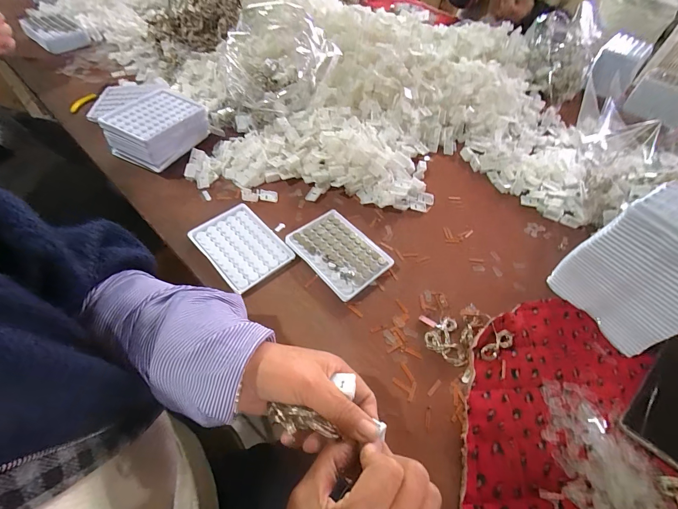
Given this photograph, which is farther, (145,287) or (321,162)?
(321,162)

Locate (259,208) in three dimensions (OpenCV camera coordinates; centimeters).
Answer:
(-12.7, -7.4, 49.8)

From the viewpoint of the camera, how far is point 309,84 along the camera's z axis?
55.1 cm

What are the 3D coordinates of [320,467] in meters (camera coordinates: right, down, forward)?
(-0.013, 0.154, 0.227)

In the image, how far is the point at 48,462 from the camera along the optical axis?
0.202m

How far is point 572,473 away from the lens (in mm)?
310

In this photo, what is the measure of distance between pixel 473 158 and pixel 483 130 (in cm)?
8.9

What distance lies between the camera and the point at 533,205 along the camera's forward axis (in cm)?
56.0

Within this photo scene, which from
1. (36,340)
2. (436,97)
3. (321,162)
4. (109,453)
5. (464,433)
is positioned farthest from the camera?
(436,97)

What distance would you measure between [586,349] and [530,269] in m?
0.127

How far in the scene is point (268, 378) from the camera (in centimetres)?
25.0

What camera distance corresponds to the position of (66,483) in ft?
0.676

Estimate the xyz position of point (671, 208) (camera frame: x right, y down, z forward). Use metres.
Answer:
(0.346, -0.048, 0.326)

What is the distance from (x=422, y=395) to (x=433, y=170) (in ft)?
1.382

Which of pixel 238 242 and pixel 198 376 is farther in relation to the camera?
pixel 238 242

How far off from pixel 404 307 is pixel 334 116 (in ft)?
1.258

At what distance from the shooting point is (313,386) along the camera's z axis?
0.249 metres

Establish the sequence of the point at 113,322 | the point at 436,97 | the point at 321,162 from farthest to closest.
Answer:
the point at 436,97
the point at 321,162
the point at 113,322

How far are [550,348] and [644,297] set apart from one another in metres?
0.117

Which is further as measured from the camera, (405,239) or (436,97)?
(436,97)

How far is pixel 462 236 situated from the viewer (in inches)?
19.86

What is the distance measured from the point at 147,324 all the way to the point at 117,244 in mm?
120

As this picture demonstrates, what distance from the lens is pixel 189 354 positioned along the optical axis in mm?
249
